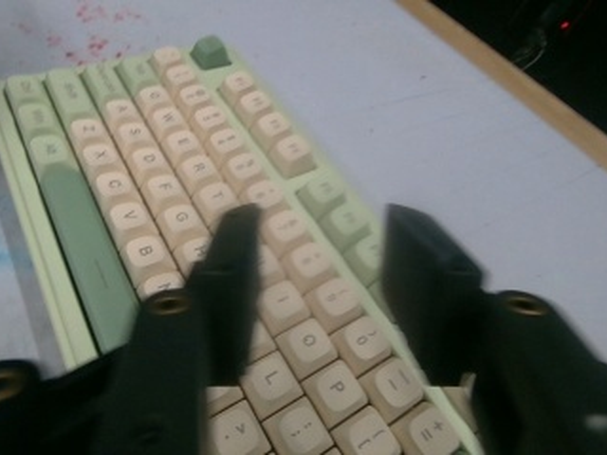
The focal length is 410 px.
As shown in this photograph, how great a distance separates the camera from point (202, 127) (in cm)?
20.6

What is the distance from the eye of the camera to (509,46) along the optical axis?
1.60 metres

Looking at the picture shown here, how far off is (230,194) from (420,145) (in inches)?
6.61

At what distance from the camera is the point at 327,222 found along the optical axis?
0.18 meters

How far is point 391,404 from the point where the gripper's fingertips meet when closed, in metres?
0.07

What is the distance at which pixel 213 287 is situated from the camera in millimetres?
74

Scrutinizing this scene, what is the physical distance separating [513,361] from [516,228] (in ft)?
0.76

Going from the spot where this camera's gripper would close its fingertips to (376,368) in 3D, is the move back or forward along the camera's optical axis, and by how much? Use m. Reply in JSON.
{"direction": "forward", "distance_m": 0.037}

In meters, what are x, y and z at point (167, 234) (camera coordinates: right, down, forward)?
(-0.056, 0.003, 0.169)

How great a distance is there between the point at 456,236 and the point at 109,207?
7.47 inches

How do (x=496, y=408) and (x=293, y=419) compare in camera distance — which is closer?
(x=496, y=408)

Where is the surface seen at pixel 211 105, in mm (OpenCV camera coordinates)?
(-50, -66, 220)

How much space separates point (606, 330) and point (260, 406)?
0.20 metres

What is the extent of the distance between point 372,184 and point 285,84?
107mm

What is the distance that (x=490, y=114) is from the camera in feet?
1.13

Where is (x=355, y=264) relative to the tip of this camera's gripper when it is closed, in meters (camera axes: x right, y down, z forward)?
(0.017, 0.009, 0.063)

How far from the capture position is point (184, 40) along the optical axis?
30.7 cm

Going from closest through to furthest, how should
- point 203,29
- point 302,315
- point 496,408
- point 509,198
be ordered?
point 496,408
point 302,315
point 509,198
point 203,29

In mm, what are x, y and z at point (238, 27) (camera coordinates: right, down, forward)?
(-54, -165, 338)

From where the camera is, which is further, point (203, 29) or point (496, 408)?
point (203, 29)

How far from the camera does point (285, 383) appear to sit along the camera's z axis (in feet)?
0.46

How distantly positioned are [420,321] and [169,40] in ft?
0.97

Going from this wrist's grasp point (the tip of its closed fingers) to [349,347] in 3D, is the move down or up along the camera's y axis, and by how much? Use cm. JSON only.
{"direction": "down", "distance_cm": 3.7}

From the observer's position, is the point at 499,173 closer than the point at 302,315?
No

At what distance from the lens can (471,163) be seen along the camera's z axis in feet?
0.98

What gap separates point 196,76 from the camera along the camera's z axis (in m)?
0.23

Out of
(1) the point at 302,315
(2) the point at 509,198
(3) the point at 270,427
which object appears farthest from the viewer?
(2) the point at 509,198
